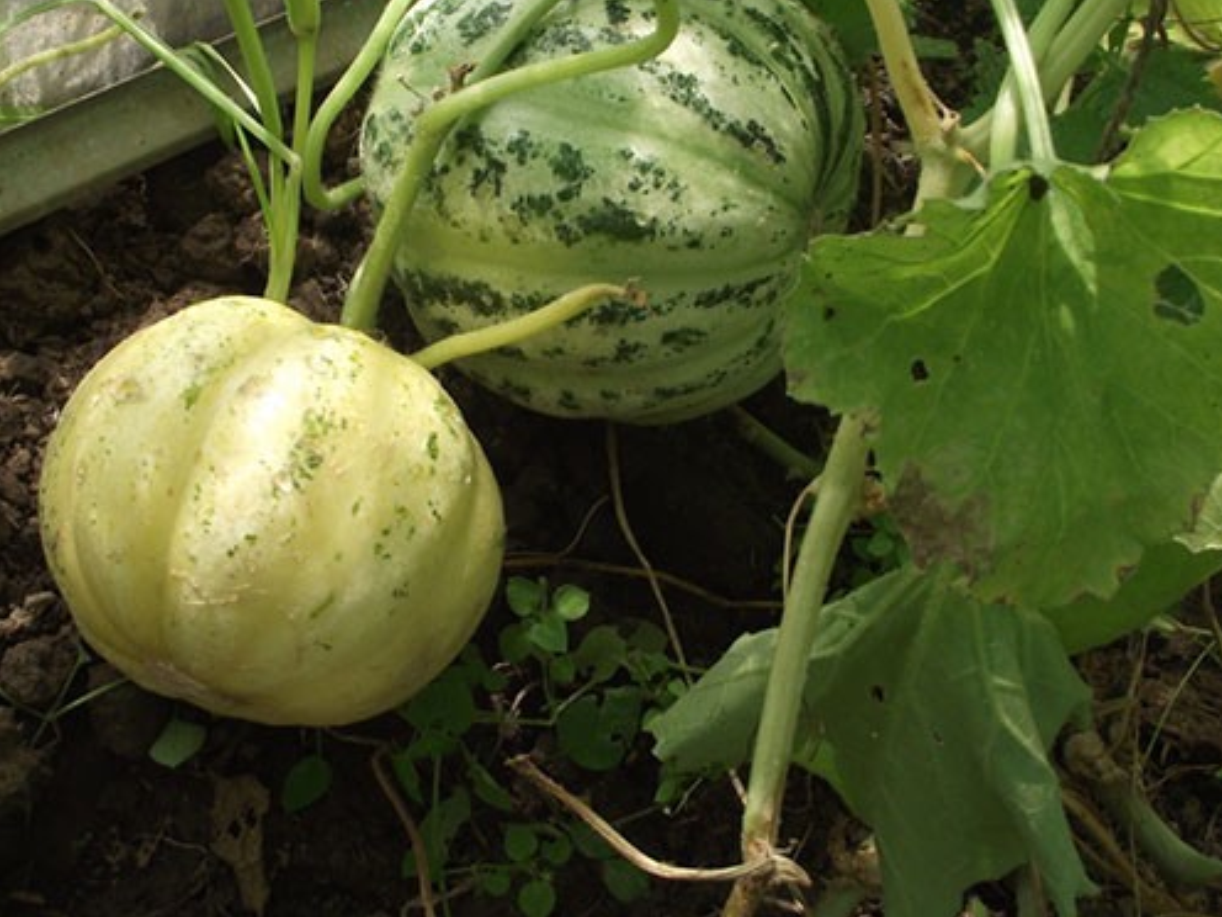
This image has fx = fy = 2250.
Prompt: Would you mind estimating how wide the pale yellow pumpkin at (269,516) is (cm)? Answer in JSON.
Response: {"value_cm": 13.3}

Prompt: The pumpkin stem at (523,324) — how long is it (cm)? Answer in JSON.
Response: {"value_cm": 7.0}

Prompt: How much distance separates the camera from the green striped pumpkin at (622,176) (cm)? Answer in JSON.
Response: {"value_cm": 68.8}

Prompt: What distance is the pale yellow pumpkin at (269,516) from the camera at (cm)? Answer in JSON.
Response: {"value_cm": 63.2}

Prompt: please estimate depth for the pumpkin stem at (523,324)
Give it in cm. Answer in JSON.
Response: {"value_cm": 66.8}

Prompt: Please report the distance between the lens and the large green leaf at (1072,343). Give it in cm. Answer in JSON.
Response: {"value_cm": 57.7}

